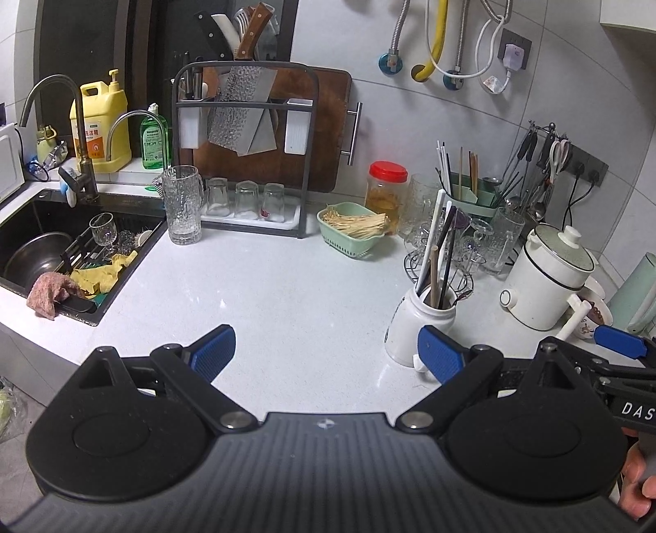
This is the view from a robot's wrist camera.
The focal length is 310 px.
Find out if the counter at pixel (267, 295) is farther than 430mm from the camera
yes
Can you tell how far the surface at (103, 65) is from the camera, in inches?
26.4
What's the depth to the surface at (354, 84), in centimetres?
64.3
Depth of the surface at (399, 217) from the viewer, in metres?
0.768
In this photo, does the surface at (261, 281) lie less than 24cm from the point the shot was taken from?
no
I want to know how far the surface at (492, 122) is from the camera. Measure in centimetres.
66.2
